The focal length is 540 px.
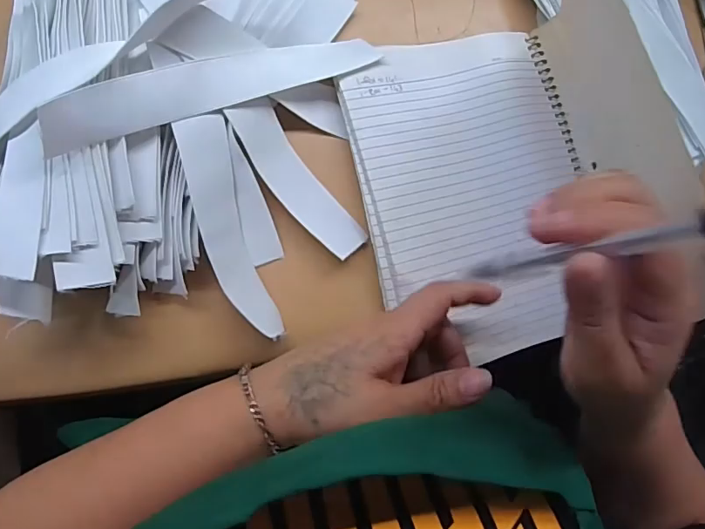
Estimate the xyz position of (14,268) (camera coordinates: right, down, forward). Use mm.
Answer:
(-159, 2, 218)

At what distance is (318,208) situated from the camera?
0.306 meters

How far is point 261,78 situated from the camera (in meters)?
0.292

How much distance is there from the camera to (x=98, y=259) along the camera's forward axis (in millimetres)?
244

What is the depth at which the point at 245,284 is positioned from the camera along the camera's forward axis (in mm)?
292

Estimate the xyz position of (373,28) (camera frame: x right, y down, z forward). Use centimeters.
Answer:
(1.7, -15.6, 33.3)

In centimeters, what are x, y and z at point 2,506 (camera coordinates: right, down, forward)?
(-17.2, 12.4, 20.7)

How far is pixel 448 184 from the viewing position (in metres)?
0.317

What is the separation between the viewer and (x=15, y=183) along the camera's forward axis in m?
0.235

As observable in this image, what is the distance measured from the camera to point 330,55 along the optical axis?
31.4 centimetres

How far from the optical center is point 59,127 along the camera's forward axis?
22.6 cm

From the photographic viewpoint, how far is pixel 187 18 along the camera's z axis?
0.911ft
